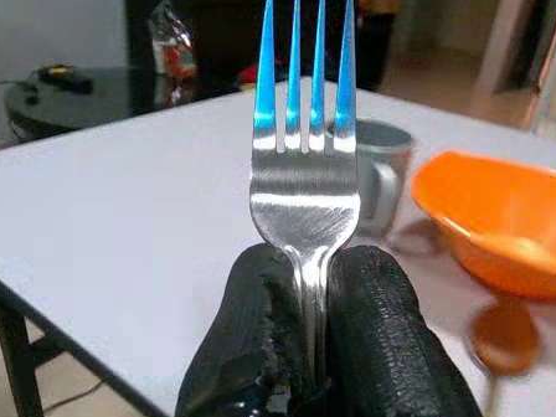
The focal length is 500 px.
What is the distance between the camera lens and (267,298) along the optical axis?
7.1 centimetres

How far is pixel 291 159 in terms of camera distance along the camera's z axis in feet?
0.386

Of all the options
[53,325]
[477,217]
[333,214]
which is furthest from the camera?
[477,217]

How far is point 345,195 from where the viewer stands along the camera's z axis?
11.0cm

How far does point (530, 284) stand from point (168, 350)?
9.34 inches

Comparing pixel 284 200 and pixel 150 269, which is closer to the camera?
pixel 284 200

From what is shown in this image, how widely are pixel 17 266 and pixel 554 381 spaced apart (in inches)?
13.97

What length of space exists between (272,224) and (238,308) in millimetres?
40

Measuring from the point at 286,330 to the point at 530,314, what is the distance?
325 millimetres

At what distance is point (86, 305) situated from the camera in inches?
12.61

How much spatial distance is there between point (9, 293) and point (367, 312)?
1.077 feet

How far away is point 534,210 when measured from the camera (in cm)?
41.3

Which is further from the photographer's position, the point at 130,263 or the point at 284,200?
the point at 130,263

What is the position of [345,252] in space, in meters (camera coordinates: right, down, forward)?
(0.012, 0.008, 0.094)

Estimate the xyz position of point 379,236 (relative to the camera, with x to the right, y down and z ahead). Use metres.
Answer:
(0.081, 0.023, 0.407)

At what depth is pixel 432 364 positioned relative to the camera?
0.061 m

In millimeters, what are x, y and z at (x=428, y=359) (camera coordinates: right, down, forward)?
(19, 19, 62)

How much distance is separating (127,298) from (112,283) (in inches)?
0.78

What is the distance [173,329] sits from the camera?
31.0cm

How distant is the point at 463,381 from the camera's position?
6.3cm

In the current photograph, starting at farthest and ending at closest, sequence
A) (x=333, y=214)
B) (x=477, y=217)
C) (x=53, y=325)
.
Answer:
(x=477, y=217) → (x=53, y=325) → (x=333, y=214)

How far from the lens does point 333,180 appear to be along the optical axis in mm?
112

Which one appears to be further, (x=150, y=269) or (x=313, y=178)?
(x=150, y=269)
